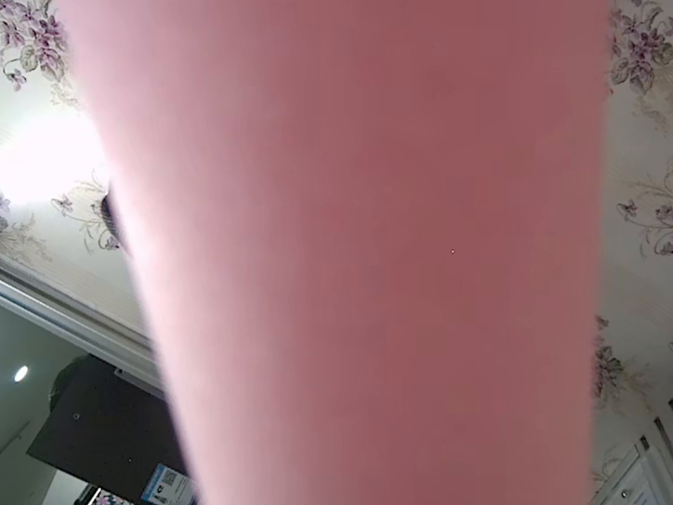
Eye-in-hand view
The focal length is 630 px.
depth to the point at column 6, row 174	78.2 cm
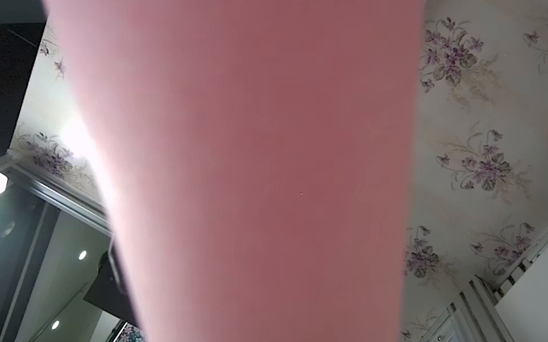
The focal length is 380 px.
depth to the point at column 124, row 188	6.5 cm
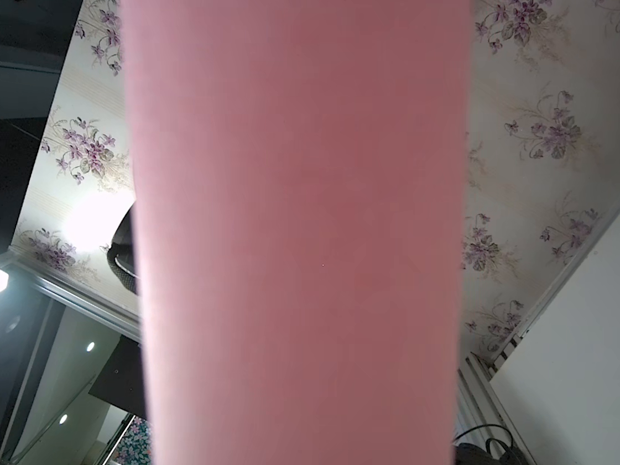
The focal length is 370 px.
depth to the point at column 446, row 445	7.9 cm
